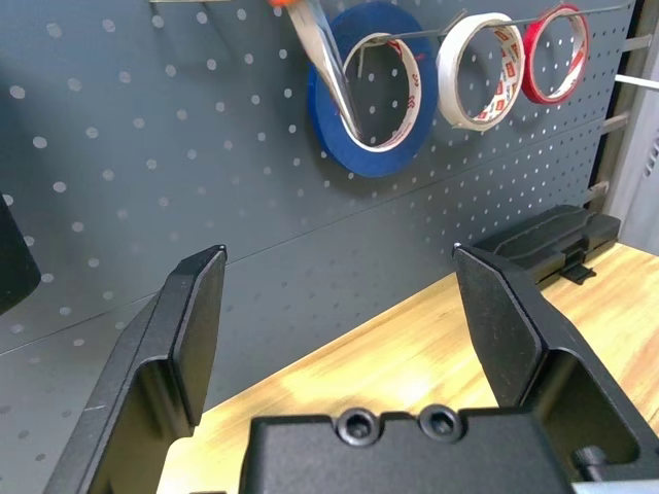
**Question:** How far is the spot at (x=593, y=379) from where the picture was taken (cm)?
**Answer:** 7

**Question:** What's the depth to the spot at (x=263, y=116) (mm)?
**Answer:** 271

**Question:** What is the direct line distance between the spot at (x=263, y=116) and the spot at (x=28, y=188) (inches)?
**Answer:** 6

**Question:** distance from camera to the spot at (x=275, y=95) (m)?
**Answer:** 0.27

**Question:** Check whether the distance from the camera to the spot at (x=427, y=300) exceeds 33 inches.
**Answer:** No

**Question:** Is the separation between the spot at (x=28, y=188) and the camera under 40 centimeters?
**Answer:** Yes

